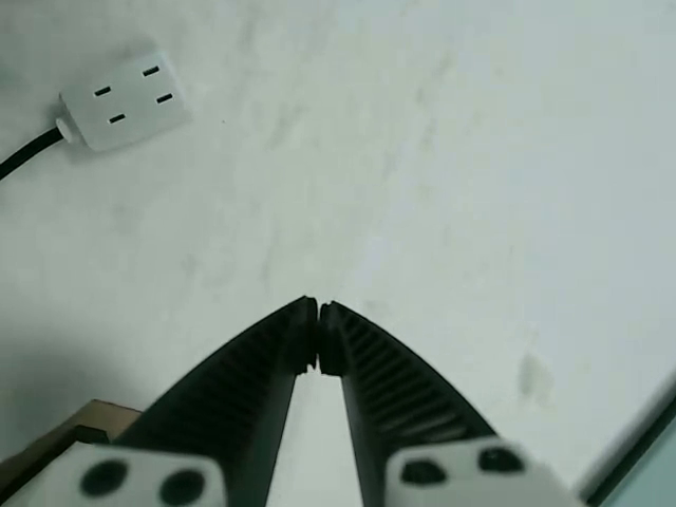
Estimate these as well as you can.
How far into the scene is the socket block at (125, 100), counting from the camera?
a: 20.2 cm
b: 38.4 cm
c: 10.6 cm
d: 5.6 cm
a
Could you estimate how far the surface at (559, 447) is from the camera?
a: 43.6 cm
b: 29.6 cm
b
Is the surface at (55, 165) farther from the camera than the surface at (517, 323), or is it the other way around?
a: the surface at (517, 323)
b: the surface at (55, 165)
a
How long would a straight line from the socket block at (125, 100) to the surface at (517, 323) be?
a: 88.0 cm
b: 45.2 cm
c: 23.2 cm
d: 171.6 cm
c
Could you work out the distance between the surface at (655, 44) and the surface at (529, 266)?
a: 7.9 cm
b: 4.4 cm
c: 2.4 cm
d: 14.5 cm
d
13 cm — is the surface at (413, 418) closer than that to the camera?
a: Yes
b: No
a
Work out how far the surface at (437, 335) is from the surface at (559, 447).
a: 5.3 cm
b: 1.2 cm
c: 2.5 cm
d: 11.2 cm
d
